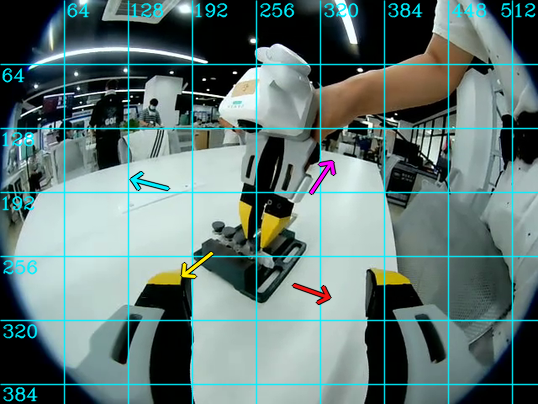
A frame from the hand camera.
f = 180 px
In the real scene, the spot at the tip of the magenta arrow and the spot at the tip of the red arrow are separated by 108.1 centimeters, point to point.
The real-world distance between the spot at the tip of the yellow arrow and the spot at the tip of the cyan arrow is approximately 68.0 centimeters.
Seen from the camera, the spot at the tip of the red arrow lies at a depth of 21.3 centimeters.
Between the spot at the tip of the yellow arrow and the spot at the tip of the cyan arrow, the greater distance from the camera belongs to the spot at the tip of the cyan arrow.
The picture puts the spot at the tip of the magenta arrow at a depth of 117.7 centimeters.
